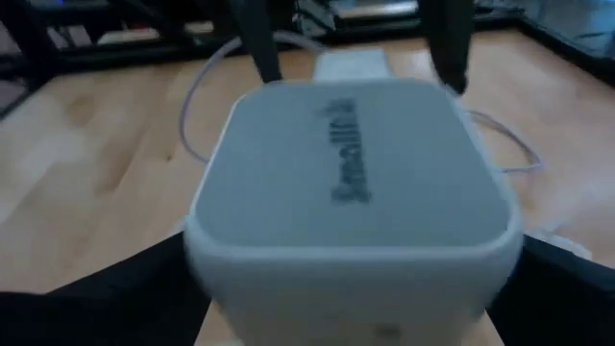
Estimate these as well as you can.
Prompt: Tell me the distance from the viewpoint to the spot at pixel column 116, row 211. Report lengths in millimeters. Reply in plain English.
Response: The z-distance from the camera to the spot at pixel column 116, row 211 is 258 millimeters.

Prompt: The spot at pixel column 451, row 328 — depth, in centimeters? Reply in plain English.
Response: From the viewpoint of this photo, the spot at pixel column 451, row 328 is 6.3 centimeters away.

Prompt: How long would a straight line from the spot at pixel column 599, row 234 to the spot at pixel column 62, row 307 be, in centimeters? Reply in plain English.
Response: The spot at pixel column 62, row 307 lies at a distance from the spot at pixel column 599, row 234 of about 28.6 centimeters.

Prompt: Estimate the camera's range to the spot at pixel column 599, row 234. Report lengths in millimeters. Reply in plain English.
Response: The spot at pixel column 599, row 234 is at a depth of 209 millimeters.

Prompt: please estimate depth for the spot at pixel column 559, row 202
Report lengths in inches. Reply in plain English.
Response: The depth of the spot at pixel column 559, row 202 is 9.1 inches.

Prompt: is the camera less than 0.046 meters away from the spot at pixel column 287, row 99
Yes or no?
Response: no

